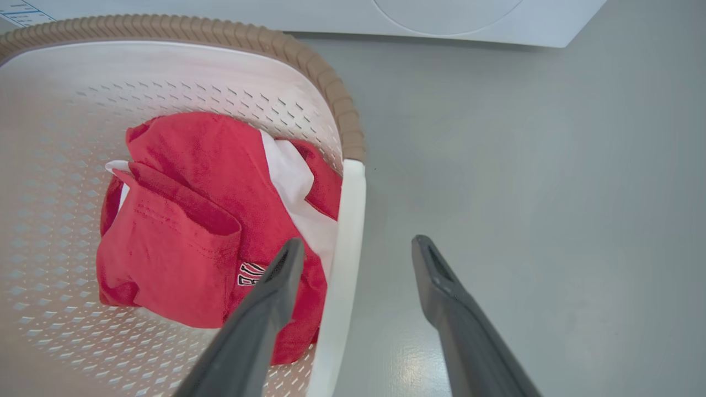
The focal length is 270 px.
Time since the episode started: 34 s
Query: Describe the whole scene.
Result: A pale perforated basket holding a crumpled red and white garment sits on a smooth grey floor. Two dark gripper fingers reach in from the bottom edge, and part of a white object shows along the top.
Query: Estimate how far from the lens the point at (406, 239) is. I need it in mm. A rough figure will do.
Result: 231 millimeters
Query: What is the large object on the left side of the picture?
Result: It is a pale plastic basket with a perforated side and a tan rim.
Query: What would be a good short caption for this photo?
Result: Red clothing in a laundry basket
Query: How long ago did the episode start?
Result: The episode started 34 seconds ago.
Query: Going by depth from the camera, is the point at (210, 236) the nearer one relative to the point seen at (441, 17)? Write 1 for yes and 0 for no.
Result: 1
